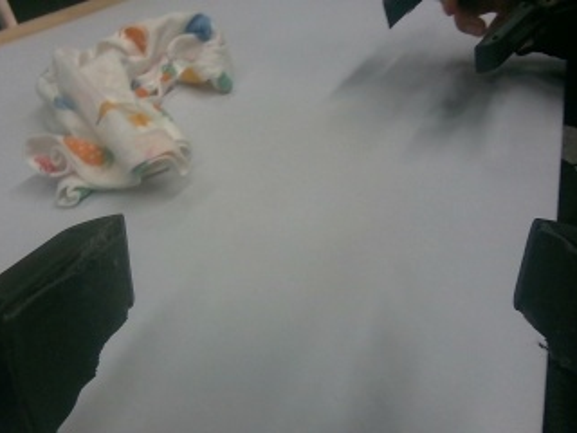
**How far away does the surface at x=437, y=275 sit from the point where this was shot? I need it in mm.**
roughly 200 millimeters

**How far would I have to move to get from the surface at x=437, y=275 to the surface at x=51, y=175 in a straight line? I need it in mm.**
roughly 223 millimeters

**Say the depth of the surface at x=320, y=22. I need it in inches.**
roughly 17.6 inches

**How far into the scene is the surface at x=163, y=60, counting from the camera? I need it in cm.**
roughly 31.8 centimeters

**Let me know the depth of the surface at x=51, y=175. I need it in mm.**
roughly 227 millimeters

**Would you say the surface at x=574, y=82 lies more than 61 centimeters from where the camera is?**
nope

